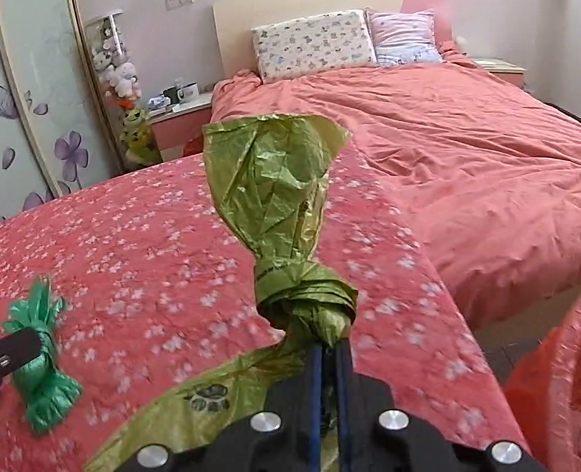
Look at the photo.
Q1. Depth reading at pixel (439, 32)?
A1. 6.6 feet.

Q2. Compare the depth of pixel (239, 179) and pixel (147, 35). Which is farther?
A2. Pixel (147, 35).

Q3. Estimate how far from the lens pixel (150, 286) is.
A3. 0.8 feet.

Q4. What's the camera depth reading for pixel (154, 18)?
A4. 6.3 feet.

Q5. how far is it pixel (439, 32) to pixel (455, 337)
A5. 8.2 feet.

